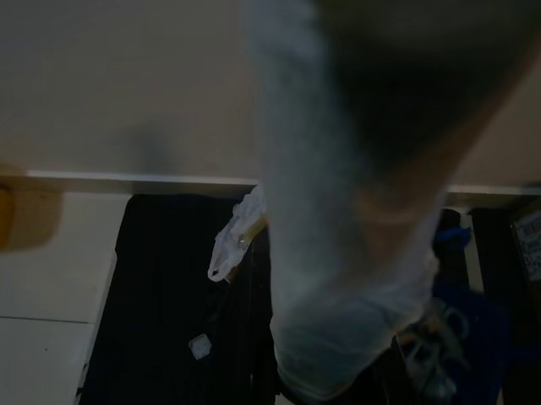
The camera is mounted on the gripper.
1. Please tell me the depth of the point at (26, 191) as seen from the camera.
~897 millimetres
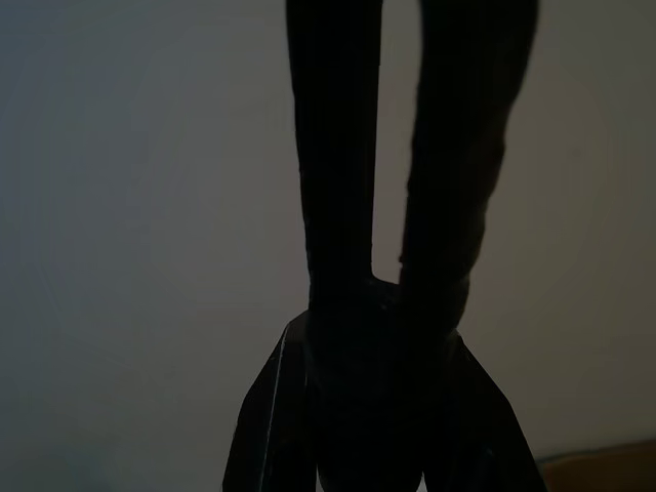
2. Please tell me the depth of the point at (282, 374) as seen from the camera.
~72 millimetres
